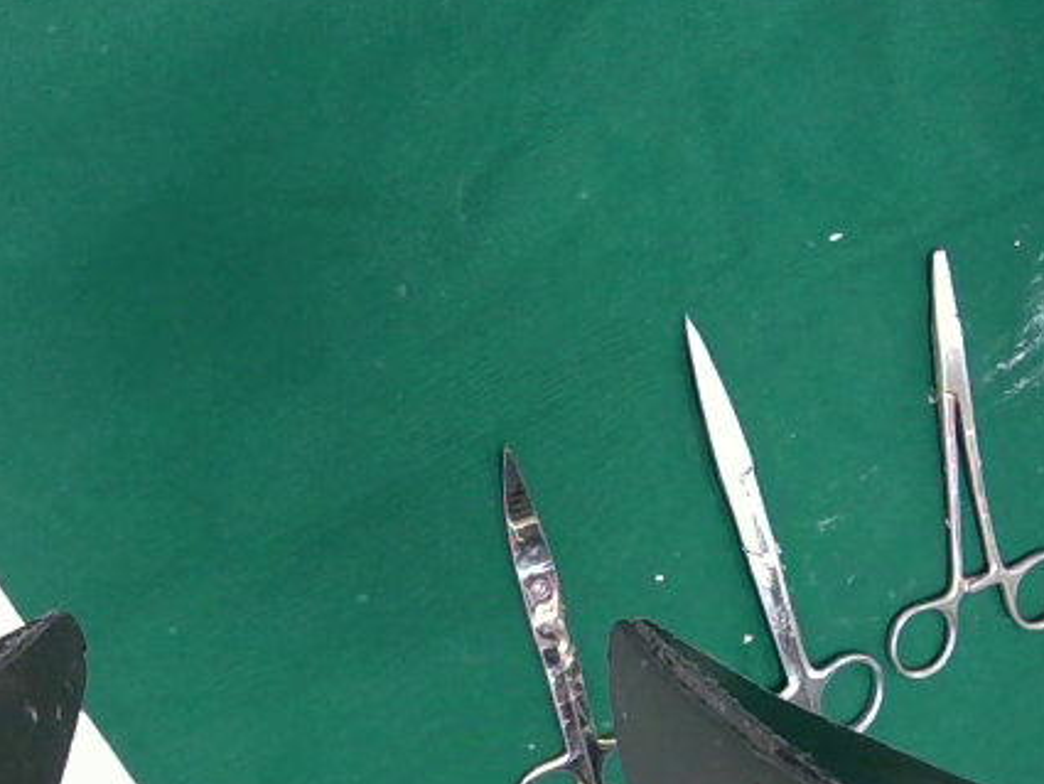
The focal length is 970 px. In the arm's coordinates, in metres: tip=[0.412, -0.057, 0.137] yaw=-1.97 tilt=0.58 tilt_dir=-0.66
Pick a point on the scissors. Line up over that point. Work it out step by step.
Scissors: at (956, 406)
Going straight down, the gripper lands at: (294, 453)
Offset right in the image ≈ 0.199 m
Offset up in the image ≈ 0.008 m
Image right, in the arm's axes = (cos(yaw), sin(yaw)) = (cos(-1.97), sin(-1.97)) = (-0.389, -0.921)
Image up, in the arm's axes = (-sin(yaw), cos(yaw)) = (0.921, -0.389)
Move = offset right · image right + offset up · image up = 0.199 · (-0.389, -0.921) + 0.008 · (0.921, -0.389) = (-0.070, -0.186) m
New position = tip + move = (0.412, -0.057) + (-0.070, -0.186) = (0.342, -0.243) m
Length of the move = √((-0.070)² + (-0.186)²) = 0.199 m
Lined up to begin with (within 0.02 m)? 0.199 ≥ 0.02, so no
